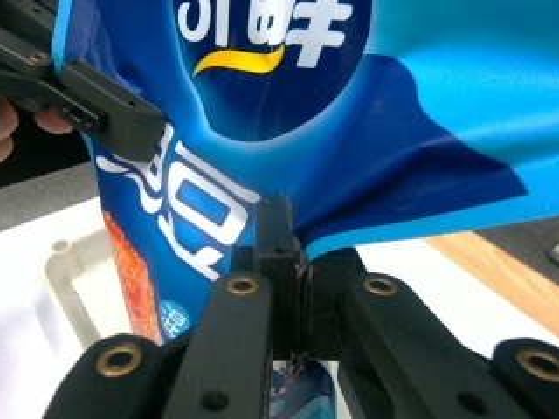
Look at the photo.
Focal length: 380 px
How far is the spot at pixel [486, 27] from the spot at pixel [62, 203] (cm)?

Roughly 153.7 cm

nearer the camera? the spot at pixel [283, 288] or the spot at pixel [519, 313]

The spot at pixel [283, 288]

camera to the spot at pixel [147, 145] distance pls
Answer in cm.

Roughly 12.6 cm

Quick one: depth of the spot at pixel [86, 58] (cm)?

Roughly 13.7 cm

Say the depth of the spot at pixel [212, 116]. Answer in cm.

Roughly 10.8 cm

From this vantage point, how far off is the spot at pixel [62, 203] (cm)?

Roughly 134.9 cm

